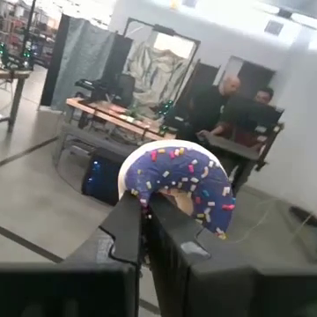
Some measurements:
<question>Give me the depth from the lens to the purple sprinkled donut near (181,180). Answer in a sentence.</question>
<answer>From the lens, the purple sprinkled donut near (181,180) is about 112 mm away.</answer>
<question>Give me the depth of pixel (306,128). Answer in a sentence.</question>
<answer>From the lens, pixel (306,128) is about 4243 mm away.</answer>
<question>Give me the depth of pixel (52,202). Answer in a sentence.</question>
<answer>From the lens, pixel (52,202) is about 2388 mm away.</answer>
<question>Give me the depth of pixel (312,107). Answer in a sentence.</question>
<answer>From the lens, pixel (312,107) is about 4176 mm away.</answer>
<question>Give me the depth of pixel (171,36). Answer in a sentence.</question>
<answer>From the lens, pixel (171,36) is about 3940 mm away.</answer>
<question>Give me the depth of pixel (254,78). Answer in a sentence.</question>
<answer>From the lens, pixel (254,78) is about 4139 mm away.</answer>
